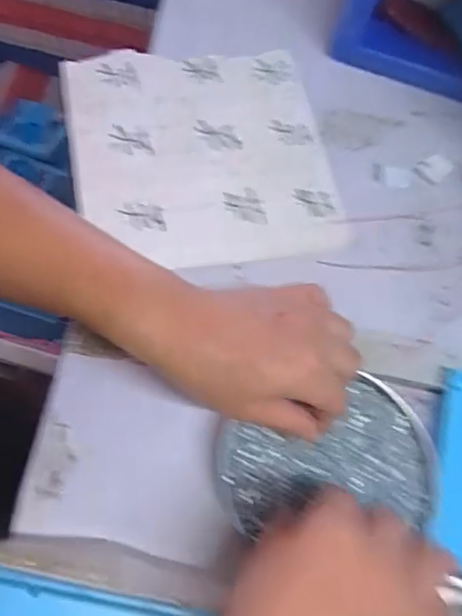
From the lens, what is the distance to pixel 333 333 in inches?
13.30

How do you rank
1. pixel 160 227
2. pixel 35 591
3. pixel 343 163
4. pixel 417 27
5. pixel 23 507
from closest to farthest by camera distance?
pixel 35 591
pixel 23 507
pixel 160 227
pixel 343 163
pixel 417 27

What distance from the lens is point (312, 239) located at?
441 mm

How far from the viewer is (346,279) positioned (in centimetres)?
43.3

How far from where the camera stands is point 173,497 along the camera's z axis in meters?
0.36

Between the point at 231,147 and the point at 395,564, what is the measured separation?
1.081 feet

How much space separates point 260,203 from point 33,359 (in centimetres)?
34.8

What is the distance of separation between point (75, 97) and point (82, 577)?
0.37 m

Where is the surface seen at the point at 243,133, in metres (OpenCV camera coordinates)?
(0.010, -0.153, 0.472)

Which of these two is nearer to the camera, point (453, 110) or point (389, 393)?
point (389, 393)

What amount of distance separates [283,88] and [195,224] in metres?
0.17

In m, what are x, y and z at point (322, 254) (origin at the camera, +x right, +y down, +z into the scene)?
(0.069, -0.043, 0.436)

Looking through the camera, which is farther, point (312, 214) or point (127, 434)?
point (312, 214)

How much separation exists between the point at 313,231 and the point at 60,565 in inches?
11.61

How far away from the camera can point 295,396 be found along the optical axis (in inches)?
12.37

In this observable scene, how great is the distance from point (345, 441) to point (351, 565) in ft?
0.39

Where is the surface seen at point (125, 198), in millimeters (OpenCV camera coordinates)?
(-85, -89, 428)

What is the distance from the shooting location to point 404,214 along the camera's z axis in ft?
1.52

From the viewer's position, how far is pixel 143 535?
0.35 meters

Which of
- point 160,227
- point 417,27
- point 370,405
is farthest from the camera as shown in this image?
point 417,27

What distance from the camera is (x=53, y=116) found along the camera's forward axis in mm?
1075

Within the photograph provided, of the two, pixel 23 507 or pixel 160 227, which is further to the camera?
pixel 160 227

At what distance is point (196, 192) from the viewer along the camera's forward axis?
1.450ft
